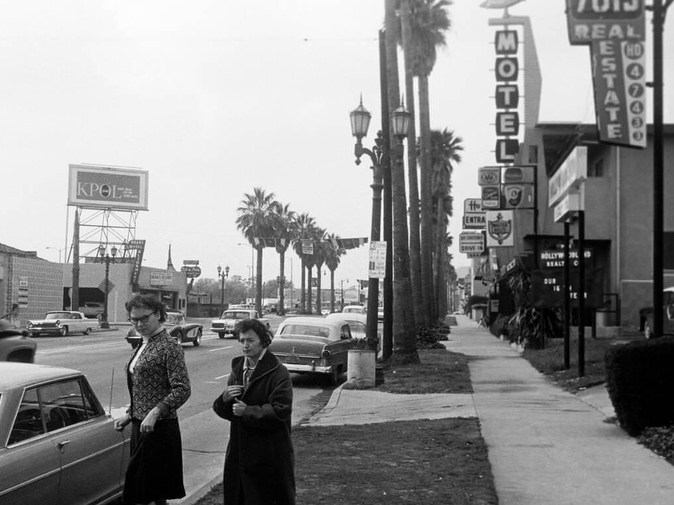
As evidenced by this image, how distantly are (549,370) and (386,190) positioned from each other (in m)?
5.66

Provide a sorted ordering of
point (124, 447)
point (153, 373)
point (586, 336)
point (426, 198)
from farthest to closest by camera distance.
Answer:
1. point (426, 198)
2. point (586, 336)
3. point (124, 447)
4. point (153, 373)

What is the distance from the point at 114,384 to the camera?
60.0 ft

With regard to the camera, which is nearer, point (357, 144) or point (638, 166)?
point (357, 144)

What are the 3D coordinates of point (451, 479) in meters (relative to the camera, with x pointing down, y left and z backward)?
(2.10, -1.06, -8.23)

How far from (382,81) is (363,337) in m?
7.24

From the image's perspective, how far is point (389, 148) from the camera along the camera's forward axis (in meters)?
21.1

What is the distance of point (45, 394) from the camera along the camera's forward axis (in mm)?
6457

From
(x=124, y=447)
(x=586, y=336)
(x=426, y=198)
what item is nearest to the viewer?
(x=124, y=447)

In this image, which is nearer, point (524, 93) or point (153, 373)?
point (153, 373)

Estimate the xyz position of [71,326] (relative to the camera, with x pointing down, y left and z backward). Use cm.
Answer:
(383, 1372, -4518)

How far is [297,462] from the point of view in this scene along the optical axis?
30.2 ft

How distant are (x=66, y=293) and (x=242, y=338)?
2681 inches

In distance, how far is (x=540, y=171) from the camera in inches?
1451

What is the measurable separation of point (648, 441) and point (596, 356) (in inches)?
405

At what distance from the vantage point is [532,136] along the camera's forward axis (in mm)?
35085

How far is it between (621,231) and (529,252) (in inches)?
290

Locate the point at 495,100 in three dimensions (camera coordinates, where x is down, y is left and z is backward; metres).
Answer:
(-5.33, -5.56, -31.12)

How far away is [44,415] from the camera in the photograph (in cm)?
635

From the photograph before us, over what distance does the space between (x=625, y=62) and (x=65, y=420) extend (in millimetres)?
11140

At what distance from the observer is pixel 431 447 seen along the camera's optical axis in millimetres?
10039

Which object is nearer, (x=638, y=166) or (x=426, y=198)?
(x=638, y=166)

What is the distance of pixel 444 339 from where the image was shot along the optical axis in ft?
121
